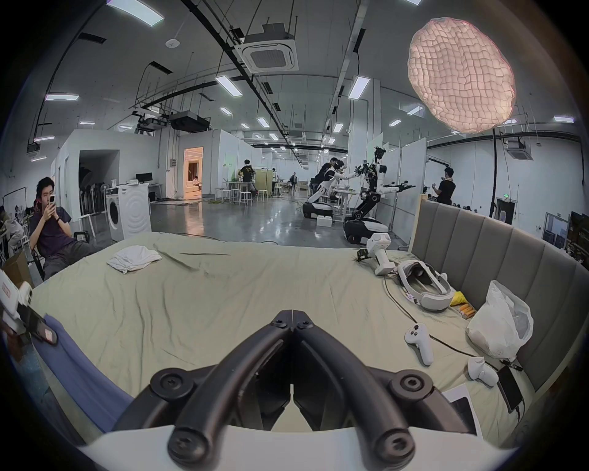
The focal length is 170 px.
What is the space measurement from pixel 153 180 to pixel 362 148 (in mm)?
8080

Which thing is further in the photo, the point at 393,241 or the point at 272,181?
the point at 272,181

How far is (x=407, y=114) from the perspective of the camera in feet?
15.581

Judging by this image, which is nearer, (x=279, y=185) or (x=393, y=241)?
(x=393, y=241)

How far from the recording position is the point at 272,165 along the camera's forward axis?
258.26 inches

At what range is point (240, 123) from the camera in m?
6.267

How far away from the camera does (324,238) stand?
273.2cm

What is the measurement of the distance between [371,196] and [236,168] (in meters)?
5.983

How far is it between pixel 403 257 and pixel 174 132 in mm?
8426

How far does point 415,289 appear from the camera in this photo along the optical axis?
58.1cm

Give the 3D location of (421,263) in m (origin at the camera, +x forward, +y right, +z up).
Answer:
(0.602, 0.535, -0.115)

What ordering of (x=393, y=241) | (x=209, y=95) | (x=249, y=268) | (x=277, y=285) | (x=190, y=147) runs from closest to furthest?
(x=277, y=285) < (x=249, y=268) < (x=393, y=241) < (x=209, y=95) < (x=190, y=147)

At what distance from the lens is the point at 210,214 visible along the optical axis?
3.938 meters

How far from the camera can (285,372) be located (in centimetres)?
8.1

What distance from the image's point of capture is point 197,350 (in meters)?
0.303

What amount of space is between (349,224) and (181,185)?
6.993 meters

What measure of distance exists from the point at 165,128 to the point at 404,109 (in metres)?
9.469

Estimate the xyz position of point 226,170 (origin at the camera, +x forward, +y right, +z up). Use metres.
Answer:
(6.500, -2.787, 2.665)

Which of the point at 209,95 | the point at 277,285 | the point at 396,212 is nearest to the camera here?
the point at 277,285

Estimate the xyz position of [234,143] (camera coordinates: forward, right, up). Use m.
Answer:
(6.459, -2.569, 3.916)

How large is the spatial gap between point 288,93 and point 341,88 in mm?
2006

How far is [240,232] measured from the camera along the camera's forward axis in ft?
9.145
